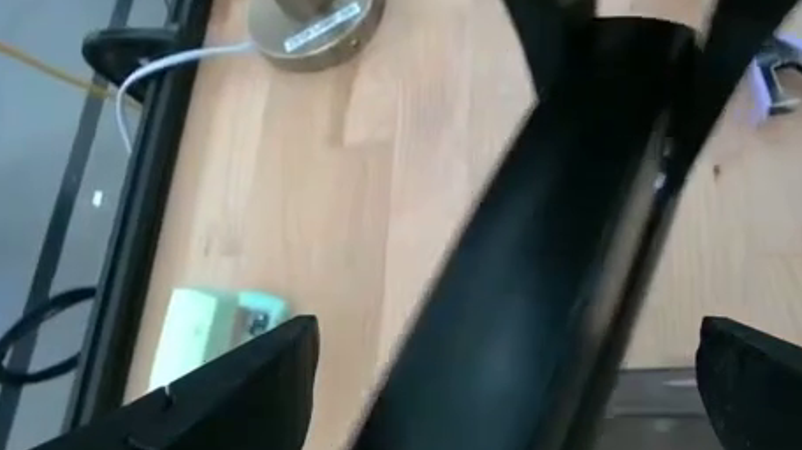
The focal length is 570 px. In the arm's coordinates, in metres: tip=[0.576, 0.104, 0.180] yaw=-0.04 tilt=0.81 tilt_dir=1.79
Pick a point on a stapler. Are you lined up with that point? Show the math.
Stapler: pixel (588, 213)
Spot straight below the gripper: (502, 333)
Error right in the image ≈ 0.018 m
Error up in the image ≈ 0.023 m
Image right, in the arm's axes = (cos(yaw), sin(yaw)) = (cos(-0.04), sin(-0.04)) = (0.999, -0.040)
Image up, in the arm's axes = (-sin(yaw), cos(yaw)) = (0.040, 0.999)
Move = error right × image right + error up × image up = 0.018 × (0.999, -0.040) + 0.023 × (0.040, 0.999) = (0.019, 0.022) m
Target = tip + move = (0.576, 0.104) + (0.019, 0.022) = (0.595, 0.126) m
Distance to move = √(0.019² + 0.022²) = 0.029 m
Lined up (within 0.02 m)? 0.029 ≥ 0.02, so no
